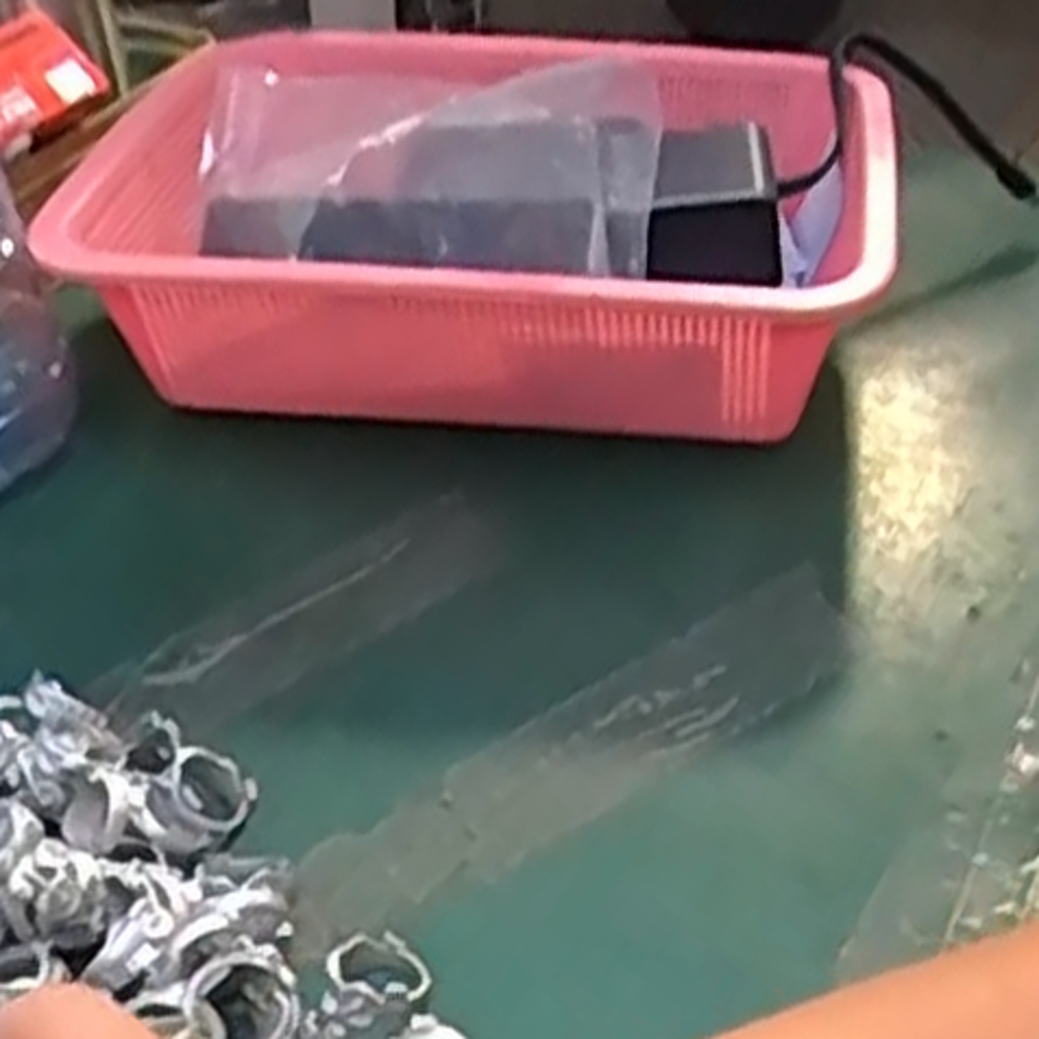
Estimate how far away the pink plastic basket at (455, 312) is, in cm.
60.4
